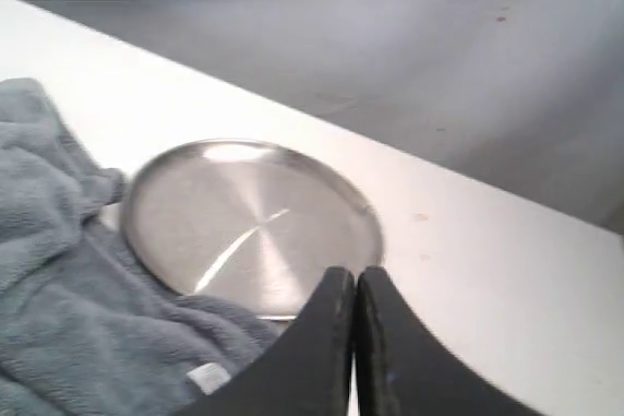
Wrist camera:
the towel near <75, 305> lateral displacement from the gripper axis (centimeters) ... 19.9 to the left
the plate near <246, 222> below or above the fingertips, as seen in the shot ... above
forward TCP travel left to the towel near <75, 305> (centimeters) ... 24.4
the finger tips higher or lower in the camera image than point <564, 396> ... higher
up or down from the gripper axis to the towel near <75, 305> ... down
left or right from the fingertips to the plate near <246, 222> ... left
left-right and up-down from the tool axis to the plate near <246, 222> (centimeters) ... 10.2 to the left; 15.7 down
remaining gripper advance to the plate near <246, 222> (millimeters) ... 406
